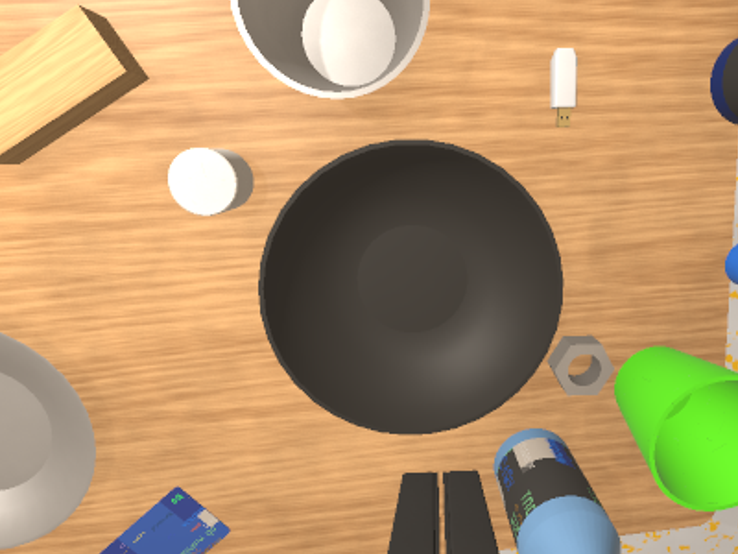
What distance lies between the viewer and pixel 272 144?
379 mm

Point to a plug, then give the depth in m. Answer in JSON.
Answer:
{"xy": [563, 84], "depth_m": 0.348}

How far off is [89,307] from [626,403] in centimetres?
37.2

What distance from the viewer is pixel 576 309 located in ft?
1.279

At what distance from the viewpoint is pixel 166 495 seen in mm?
435

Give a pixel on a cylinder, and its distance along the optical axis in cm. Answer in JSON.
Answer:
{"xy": [209, 181], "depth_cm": 34.7}

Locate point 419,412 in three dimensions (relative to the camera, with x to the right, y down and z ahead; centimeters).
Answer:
(3.5, 9.1, 37.2)

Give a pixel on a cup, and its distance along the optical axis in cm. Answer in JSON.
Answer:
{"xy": [331, 23], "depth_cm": 35.8}

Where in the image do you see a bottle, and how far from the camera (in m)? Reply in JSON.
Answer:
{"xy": [559, 529], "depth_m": 0.305}

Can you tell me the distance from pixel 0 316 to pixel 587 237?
0.400 m

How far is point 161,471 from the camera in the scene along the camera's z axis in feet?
1.418

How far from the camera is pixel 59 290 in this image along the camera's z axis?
40.7cm

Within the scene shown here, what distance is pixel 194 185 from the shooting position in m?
0.348

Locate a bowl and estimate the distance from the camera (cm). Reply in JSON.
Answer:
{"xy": [410, 287], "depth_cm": 38.9}

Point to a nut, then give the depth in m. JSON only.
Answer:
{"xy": [589, 375], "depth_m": 0.390}

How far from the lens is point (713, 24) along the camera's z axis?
34.5 centimetres

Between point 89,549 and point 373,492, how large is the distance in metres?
0.215

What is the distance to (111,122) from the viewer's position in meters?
0.383

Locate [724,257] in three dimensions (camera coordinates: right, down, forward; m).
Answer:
(0.259, -0.015, 0.376)
